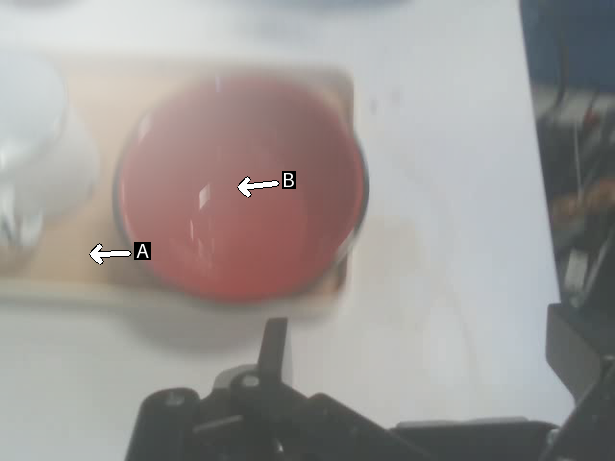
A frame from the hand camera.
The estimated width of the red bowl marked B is 0.15 meters.
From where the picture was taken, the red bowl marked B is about 0.39 meters away.
